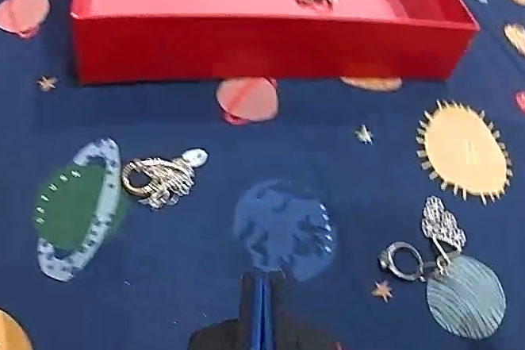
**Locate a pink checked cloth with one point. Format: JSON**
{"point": null}

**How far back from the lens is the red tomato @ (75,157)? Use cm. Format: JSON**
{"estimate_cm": null}

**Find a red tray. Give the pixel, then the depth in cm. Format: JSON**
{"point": [263, 49], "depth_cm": 26.4}

